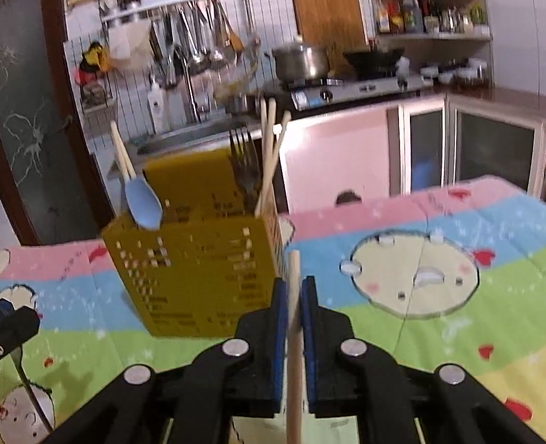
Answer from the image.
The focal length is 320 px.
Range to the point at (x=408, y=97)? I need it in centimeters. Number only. 127.9
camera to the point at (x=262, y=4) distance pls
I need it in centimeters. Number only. 139.1
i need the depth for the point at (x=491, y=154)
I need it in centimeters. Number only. 121.2
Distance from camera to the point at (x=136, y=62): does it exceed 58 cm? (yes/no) Yes
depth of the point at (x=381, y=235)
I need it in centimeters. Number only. 38.6
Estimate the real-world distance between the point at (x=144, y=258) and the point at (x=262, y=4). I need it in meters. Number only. 1.621
